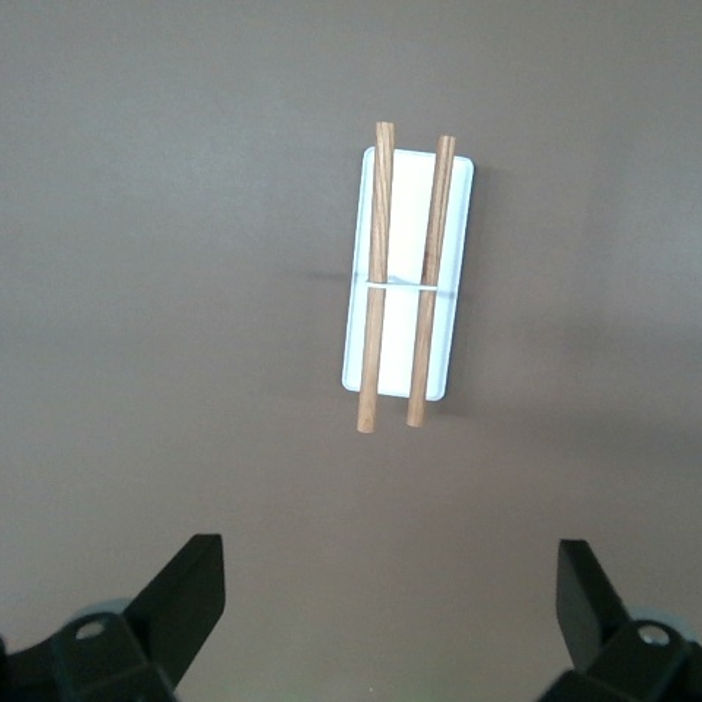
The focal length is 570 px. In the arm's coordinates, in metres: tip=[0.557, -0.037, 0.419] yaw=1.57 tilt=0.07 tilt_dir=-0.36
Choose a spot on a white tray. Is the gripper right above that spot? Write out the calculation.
White tray: pixel (414, 167)
Going straight down, the gripper lands at: (424, 370)
Gap right in the picture ≈ -0.007 m
Gap up in the picture ≈ 0.181 m
Picture right, in the arm's axes = (cos(yaw), sin(yaw)) = (cos(1.57), sin(1.57)) = (0.001, 1.000)
Picture up, in the arm's axes = (-sin(yaw), cos(yaw)) = (-1.000, 0.001)
Move = gap right × picture right + gap up × picture up = -0.007 × (0.001, 1.000) + 0.181 × (-1.000, 0.001) = (-0.181, -0.007) m
Target = tip + move = (0.557, -0.037) + (-0.181, -0.007) = (0.376, -0.044) m
Length of the move = √((-0.181)² + (-0.007)²) = 0.181 m
Lined up (within 0.02 m)? 0.181 ≥ 0.02, so no
